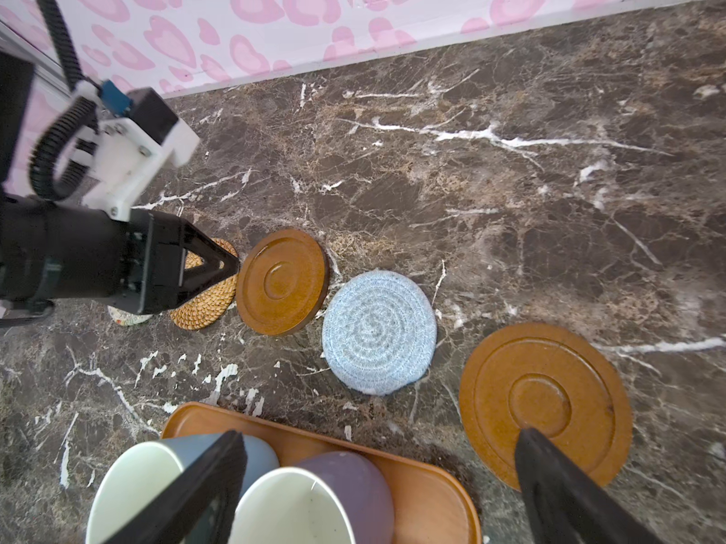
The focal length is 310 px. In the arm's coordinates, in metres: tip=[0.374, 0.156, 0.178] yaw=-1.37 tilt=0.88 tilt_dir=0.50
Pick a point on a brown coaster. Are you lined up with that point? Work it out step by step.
Brown coaster: at (539, 380)
Where the gripper would land if lowered straight down: (446, 415)
Offset right in the picture ~ 0.071 m
Offset up in the picture ~ 0.022 m
Picture right, in the arm's axes = (cos(yaw), sin(yaw)) = (cos(-1.37), sin(-1.37)) = (0.199, -0.980)
Picture up, in the arm's axes = (-sin(yaw), cos(yaw)) = (0.980, 0.199)
Move = offset right * picture right + offset up * picture up = 0.071 * (0.199, -0.980) + 0.022 * (0.980, 0.199) = (0.036, -0.065) m
Goal = tip + move = (0.374, 0.156) + (0.036, -0.065) = (0.410, 0.091) m
Distance to move = sqrt(0.036**2 + (-0.065)**2) = 0.074 m
Lined up (within 0.02 m)? 0.074 >= 0.02, so no
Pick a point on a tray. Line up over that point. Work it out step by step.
Tray: at (436, 514)
Where the gripper would land if lowered straight down: (446, 415)
Offset right in the picture ~ -0.012 m
Offset up in the picture ~ -0.063 m
Picture right, in the arm's axes = (cos(yaw), sin(yaw)) = (cos(-1.37), sin(-1.37)) = (0.199, -0.980)
Picture up, in the arm's axes = (-sin(yaw), cos(yaw)) = (0.980, 0.199)
Move = offset right * picture right + offset up * picture up = -0.012 * (0.199, -0.980) + (-0.063) * (0.980, 0.199) = (-0.064, -0.001) m
Goal = tip + move = (0.374, 0.156) + (-0.064, -0.001) = (0.310, 0.155) m
Distance to move = sqrt((-0.064)**2 + (-0.001)**2) = 0.064 m
Lined up before the move (within 0.02 m)? 0.064 >= 0.02, so no
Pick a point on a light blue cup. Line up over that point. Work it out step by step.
Light blue cup: at (155, 461)
Where the gripper would land if lowered straight down: (446, 415)
Offset right in the picture ~ -0.186 m
Offset up in the picture ~ -0.024 m
Picture right, in the arm's axes = (cos(yaw), sin(yaw)) = (cos(-1.37), sin(-1.37)) = (0.199, -0.980)
Picture up, in the arm's axes = (-sin(yaw), cos(yaw)) = (0.980, 0.199)
Move = offset right * picture right + offset up * picture up = -0.186 * (0.199, -0.980) + (-0.024) * (0.980, 0.199) = (-0.061, 0.178) m
Goal = tip + move = (0.374, 0.156) + (-0.061, 0.178) = (0.313, 0.334) m
Distance to move = sqrt((-0.061)**2 + 0.178**2) = 0.188 m
Lined up before the move (within 0.02 m)? 0.188 >= 0.02, so no
